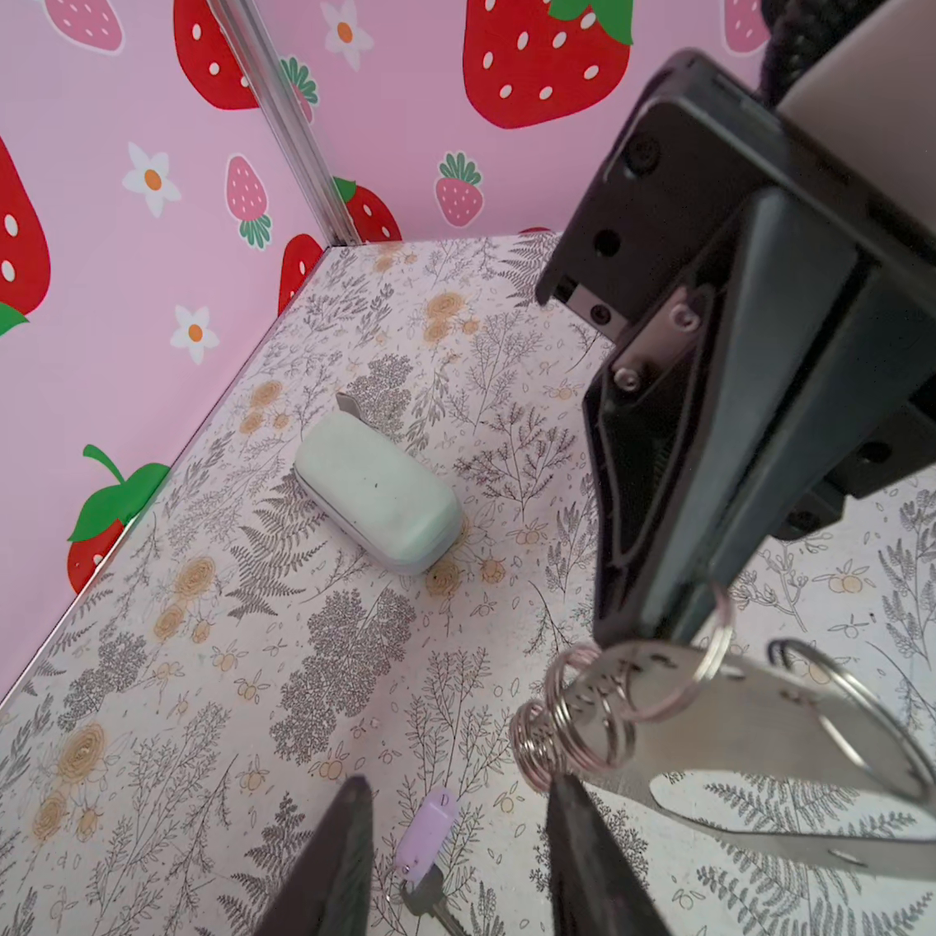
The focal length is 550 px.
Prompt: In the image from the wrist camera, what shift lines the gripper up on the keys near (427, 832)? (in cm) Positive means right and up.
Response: -1.8, -23.0

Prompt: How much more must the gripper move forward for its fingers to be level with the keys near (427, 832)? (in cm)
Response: 14.7

